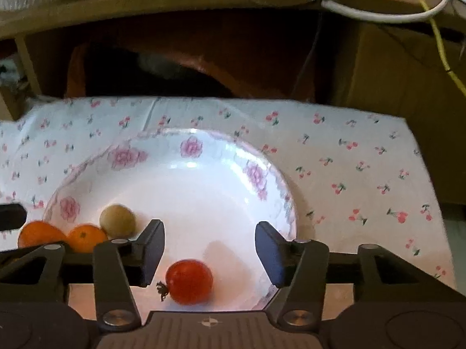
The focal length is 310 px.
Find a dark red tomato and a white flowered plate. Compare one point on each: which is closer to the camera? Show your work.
Dark red tomato: pixel (189, 279), depth ≈ 16.6 cm
White flowered plate: pixel (208, 183), depth ≈ 24.0 cm
Comparison: 16.6 < 24.0
Closer to the camera: dark red tomato
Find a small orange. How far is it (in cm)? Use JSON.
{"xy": [35, 234], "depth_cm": 16.2}
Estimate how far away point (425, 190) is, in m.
0.219
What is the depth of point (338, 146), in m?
0.267
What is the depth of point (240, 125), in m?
0.297
